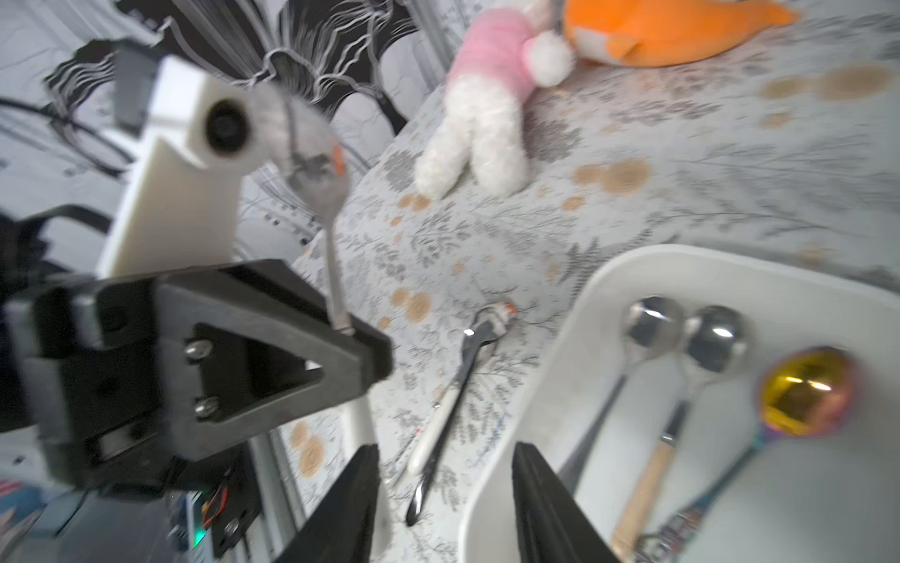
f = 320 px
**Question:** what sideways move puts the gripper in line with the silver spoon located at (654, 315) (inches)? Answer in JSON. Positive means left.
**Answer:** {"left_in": -5.9}

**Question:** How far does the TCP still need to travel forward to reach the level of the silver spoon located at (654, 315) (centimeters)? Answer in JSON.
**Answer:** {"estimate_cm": 13.3}

